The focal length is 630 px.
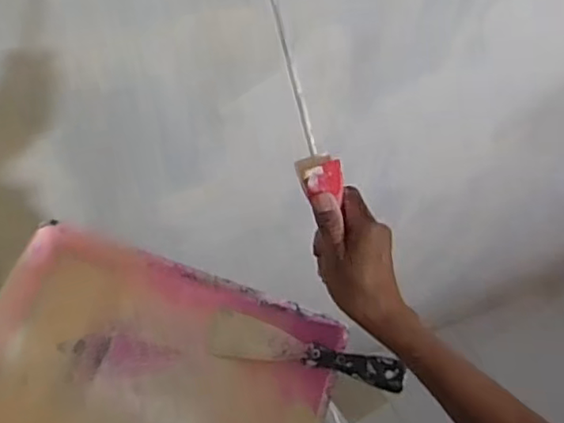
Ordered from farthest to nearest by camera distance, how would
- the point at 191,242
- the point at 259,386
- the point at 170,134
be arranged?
the point at 191,242
the point at 170,134
the point at 259,386

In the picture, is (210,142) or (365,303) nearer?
(365,303)

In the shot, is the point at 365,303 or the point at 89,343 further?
the point at 89,343

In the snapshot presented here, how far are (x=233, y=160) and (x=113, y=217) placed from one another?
0.731ft

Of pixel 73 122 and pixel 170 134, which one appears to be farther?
pixel 170 134

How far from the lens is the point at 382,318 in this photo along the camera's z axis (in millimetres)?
505

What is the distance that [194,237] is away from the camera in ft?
3.86

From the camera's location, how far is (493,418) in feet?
1.60

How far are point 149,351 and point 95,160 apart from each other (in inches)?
12.77

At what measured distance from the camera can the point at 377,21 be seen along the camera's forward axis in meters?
0.86

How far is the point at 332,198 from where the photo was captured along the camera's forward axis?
1.667 ft

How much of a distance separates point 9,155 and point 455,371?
613 millimetres

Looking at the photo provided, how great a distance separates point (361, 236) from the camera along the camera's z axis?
51.5 cm

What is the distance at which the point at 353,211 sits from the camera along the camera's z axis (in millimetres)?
525

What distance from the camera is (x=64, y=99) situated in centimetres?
75.9

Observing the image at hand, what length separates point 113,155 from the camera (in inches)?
33.91

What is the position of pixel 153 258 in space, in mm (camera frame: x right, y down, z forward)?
(-137, 50, 656)

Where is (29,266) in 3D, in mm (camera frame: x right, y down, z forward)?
(-278, 60, 672)

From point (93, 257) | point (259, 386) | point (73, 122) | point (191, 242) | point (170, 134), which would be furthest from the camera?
point (191, 242)

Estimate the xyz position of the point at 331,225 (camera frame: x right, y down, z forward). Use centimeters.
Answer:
(4.0, 1.1, 51.1)

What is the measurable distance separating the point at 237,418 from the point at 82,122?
16.82 inches

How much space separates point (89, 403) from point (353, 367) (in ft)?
0.89

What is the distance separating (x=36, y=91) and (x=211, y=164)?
0.34m
